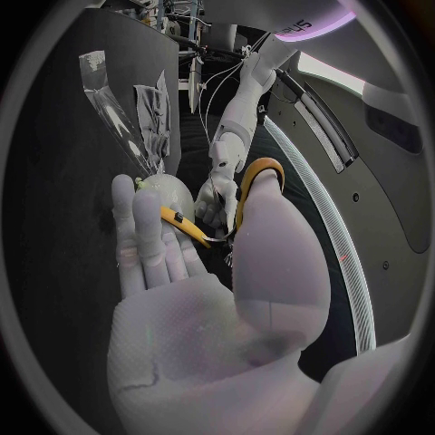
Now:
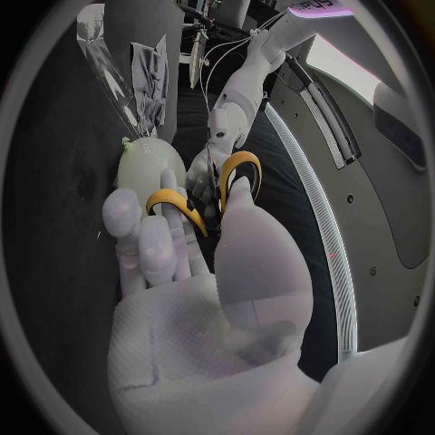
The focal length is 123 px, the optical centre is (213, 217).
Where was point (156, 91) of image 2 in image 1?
[160, 125]
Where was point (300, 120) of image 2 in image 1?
[298, 129]
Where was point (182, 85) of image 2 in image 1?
[183, 110]
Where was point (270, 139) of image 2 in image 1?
[271, 151]
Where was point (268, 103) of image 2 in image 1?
[266, 116]
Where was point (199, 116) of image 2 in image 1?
[201, 139]
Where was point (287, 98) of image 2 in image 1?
[284, 108]
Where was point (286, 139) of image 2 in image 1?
[287, 148]
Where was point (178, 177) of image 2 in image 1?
[187, 207]
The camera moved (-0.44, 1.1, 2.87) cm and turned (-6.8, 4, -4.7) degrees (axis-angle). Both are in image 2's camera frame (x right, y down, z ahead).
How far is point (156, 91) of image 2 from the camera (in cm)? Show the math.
Match in image 1: (160, 125)
Lens distortion: too large to triangulate
Depth ≈ 30.7 cm
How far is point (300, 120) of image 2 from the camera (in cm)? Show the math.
Match in image 1: (298, 129)
Lens distortion: too large to triangulate
Depth ≈ 138.3 cm
